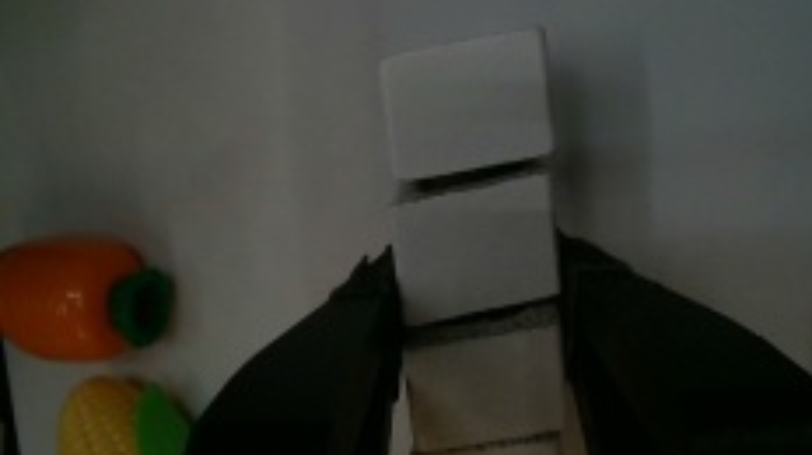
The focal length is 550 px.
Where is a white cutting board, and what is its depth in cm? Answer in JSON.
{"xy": [740, 68], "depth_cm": 13.5}
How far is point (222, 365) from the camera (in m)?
0.204
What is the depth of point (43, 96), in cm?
22.0
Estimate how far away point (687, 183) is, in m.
0.142
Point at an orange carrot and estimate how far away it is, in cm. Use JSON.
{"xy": [71, 299], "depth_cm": 18.1}
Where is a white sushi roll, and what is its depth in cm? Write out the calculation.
Location: (467, 138)
Endpoints: (387, 120), (549, 92)
Size in the image = sqrt((549 - 387)**2 + (120 - 92)**2) = 164 px
Actual size ~ 3.2 cm
Distance = focal length * actual size / size in the image = 550 * 3.2 / 164 = 10.7 cm
